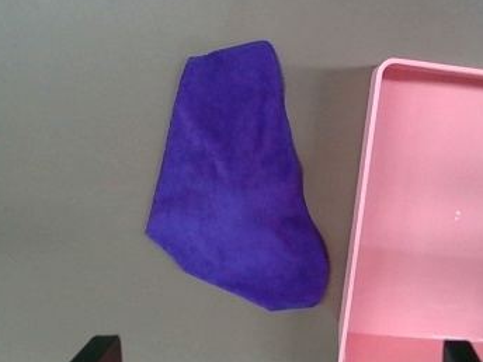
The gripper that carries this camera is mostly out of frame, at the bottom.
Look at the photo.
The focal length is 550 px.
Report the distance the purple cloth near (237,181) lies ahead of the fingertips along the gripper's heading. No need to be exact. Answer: about 40 cm
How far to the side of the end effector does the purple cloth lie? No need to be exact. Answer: left: 7 cm
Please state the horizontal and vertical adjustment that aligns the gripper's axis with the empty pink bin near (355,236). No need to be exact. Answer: right: 4 cm / down: 6 cm
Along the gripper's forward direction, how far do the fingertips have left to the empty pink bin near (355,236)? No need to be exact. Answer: about 33 cm
